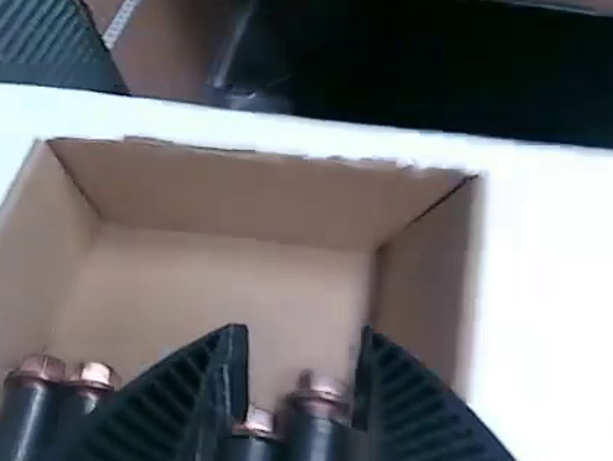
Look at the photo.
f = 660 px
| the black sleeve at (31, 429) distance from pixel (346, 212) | 0.13 meters. |
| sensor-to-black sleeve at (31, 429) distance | 0.21 meters. |
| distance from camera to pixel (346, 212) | 0.24 meters. |
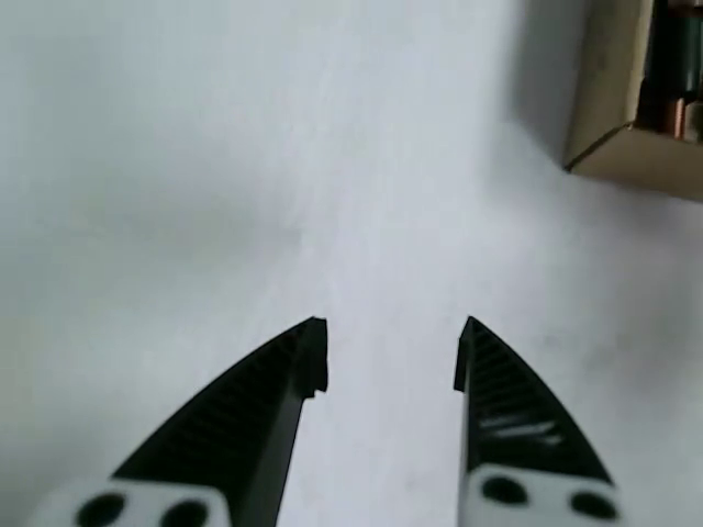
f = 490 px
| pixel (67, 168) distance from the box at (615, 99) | 0.24 meters. |
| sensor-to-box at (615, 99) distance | 0.19 meters. |
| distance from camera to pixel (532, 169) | 0.23 meters. |
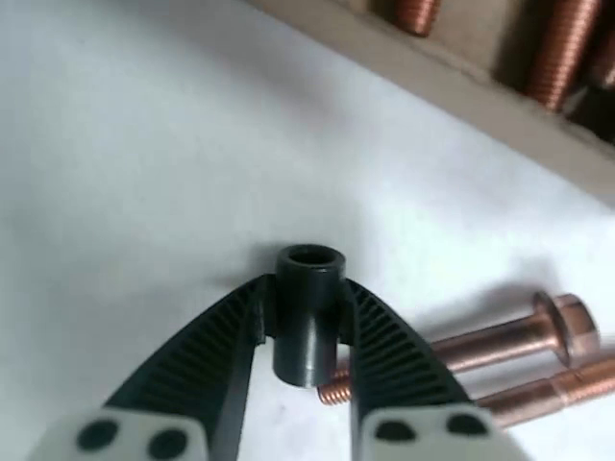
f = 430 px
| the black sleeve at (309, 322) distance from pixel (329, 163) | 0.04 meters. |
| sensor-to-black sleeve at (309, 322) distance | 0.12 meters. |
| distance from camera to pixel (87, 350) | 0.14 meters. |
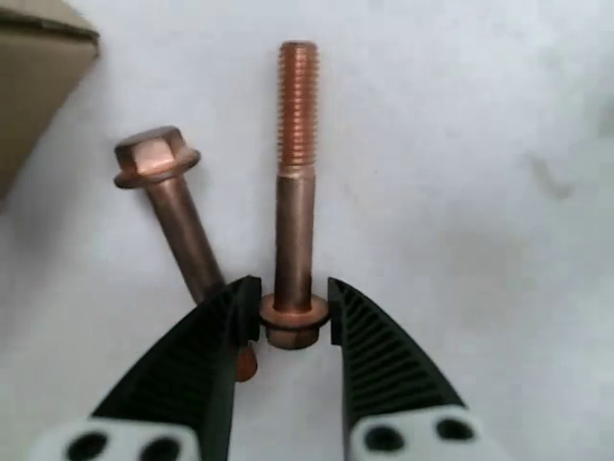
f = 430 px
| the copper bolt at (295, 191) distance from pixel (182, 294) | 0.05 meters. |
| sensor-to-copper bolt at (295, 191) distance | 0.12 meters. |
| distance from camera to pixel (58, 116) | 0.12 meters. |
